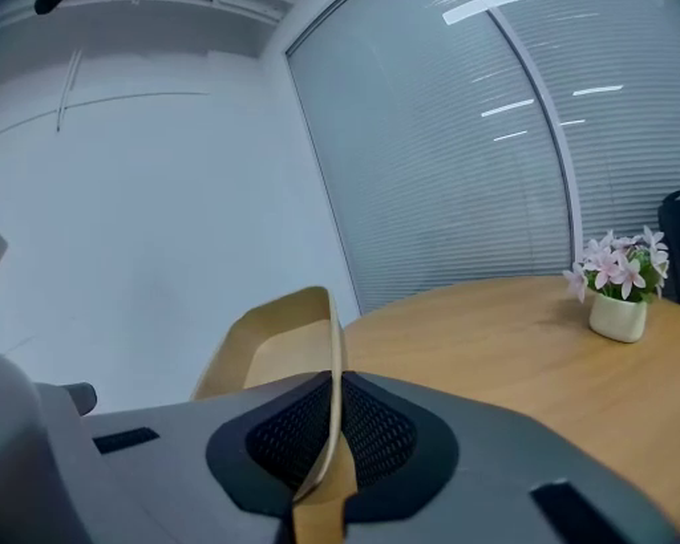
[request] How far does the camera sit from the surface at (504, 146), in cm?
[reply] 48 centimetres
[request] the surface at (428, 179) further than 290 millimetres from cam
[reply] yes
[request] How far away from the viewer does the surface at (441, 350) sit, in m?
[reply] 0.37 metres
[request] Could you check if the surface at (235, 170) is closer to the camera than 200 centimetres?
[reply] yes
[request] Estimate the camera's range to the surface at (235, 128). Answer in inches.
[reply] 36 inches
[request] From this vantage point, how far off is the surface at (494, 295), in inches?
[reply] 19 inches
